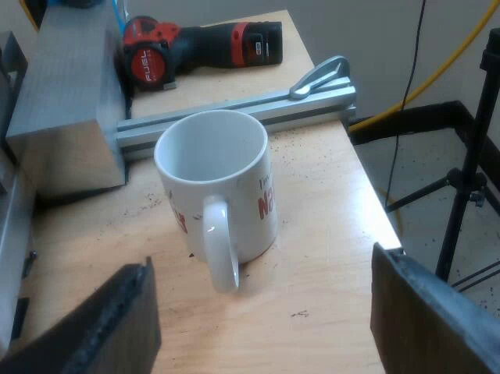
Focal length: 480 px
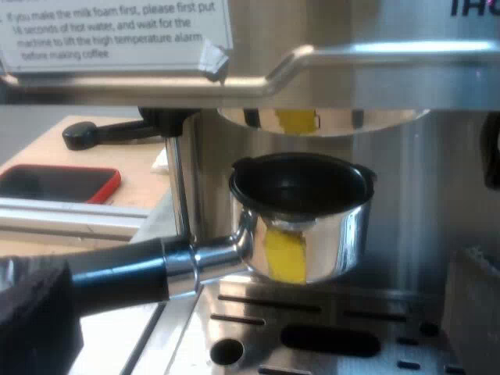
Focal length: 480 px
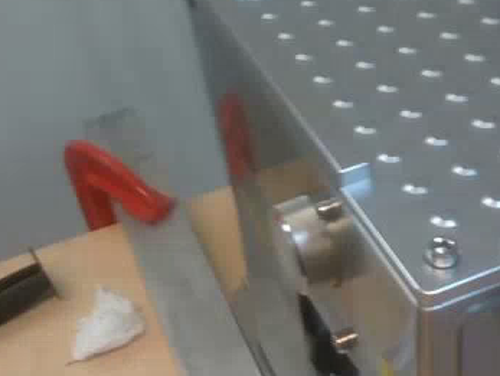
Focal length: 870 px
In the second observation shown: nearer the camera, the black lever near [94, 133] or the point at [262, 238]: The point at [262, 238]
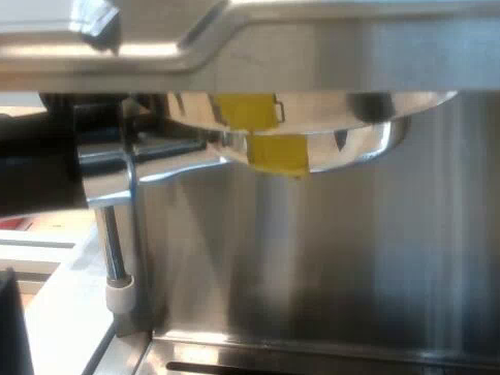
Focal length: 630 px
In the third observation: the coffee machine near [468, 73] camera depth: 0.312 m
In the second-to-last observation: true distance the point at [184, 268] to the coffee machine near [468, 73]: 0.378 m
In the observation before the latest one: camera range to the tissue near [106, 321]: 0.655 m
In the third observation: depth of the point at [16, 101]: 1.162 m
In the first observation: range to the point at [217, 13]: 1.151 m
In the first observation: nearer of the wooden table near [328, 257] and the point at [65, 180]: The wooden table near [328, 257]
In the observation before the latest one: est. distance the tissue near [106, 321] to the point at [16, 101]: 0.585 m
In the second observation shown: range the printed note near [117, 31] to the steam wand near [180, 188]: 0.156 m
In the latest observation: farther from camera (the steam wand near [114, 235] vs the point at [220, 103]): The steam wand near [114, 235]
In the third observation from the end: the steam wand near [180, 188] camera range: 0.279 m
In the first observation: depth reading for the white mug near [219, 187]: 0.311 m
